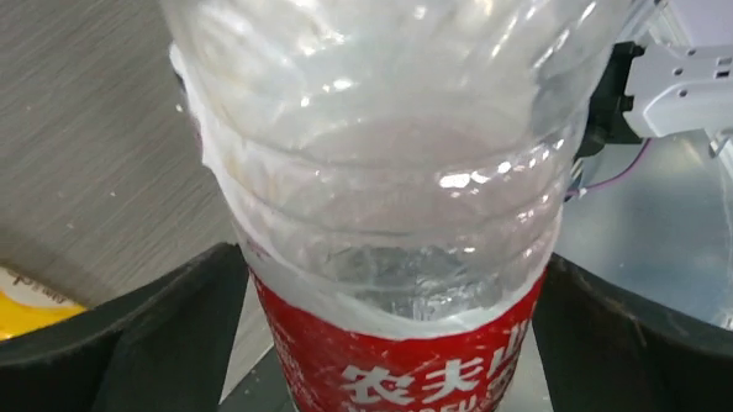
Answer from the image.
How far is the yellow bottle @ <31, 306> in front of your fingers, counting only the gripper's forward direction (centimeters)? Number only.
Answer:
5.3
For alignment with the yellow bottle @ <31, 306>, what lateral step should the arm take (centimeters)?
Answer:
left 21.6
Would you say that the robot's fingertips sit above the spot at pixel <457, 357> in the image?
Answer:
yes
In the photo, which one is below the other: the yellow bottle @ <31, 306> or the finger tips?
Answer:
the yellow bottle @ <31, 306>
